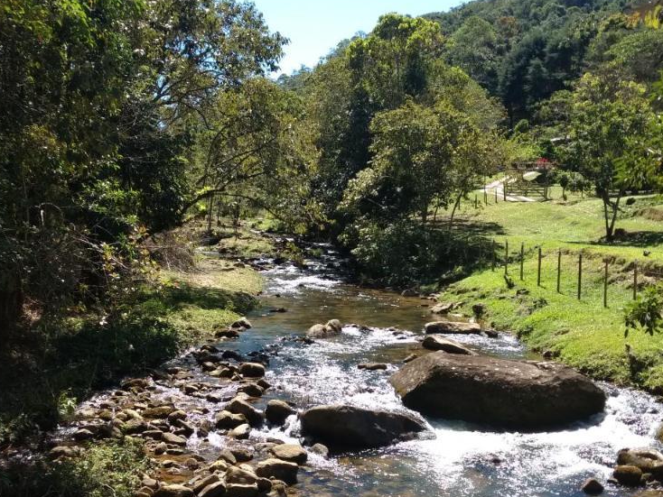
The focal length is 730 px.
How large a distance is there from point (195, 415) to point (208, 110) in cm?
1660

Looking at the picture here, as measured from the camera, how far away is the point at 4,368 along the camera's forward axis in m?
15.6

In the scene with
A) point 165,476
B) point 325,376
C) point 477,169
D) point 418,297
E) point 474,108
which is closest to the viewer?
point 165,476

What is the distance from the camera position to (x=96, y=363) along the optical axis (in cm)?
1758

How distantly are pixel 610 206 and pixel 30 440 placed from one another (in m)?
40.5

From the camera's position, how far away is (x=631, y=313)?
8.85 metres

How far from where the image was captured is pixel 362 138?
50.5 meters

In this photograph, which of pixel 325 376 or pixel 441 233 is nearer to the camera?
pixel 325 376

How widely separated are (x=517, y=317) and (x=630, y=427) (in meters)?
10.6

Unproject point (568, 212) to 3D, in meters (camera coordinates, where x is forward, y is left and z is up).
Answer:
(49.86, -15.87, 2.37)

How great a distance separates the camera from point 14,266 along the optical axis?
543 inches

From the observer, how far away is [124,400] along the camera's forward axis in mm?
16097

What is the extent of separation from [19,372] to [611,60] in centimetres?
7418

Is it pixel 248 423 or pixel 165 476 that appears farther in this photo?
pixel 248 423

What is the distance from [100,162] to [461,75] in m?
51.4

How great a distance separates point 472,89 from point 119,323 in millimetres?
61093

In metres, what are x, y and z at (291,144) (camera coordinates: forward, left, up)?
(30.84, 1.69, 4.30)

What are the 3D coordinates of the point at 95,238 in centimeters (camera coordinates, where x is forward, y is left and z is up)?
(1877, 608, 25)

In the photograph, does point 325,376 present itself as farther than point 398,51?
No

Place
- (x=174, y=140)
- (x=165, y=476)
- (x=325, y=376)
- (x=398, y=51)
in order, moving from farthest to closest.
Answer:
(x=398, y=51)
(x=174, y=140)
(x=325, y=376)
(x=165, y=476)

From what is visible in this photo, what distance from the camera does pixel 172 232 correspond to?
30.6m

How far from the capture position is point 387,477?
516 inches

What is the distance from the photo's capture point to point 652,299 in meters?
8.78
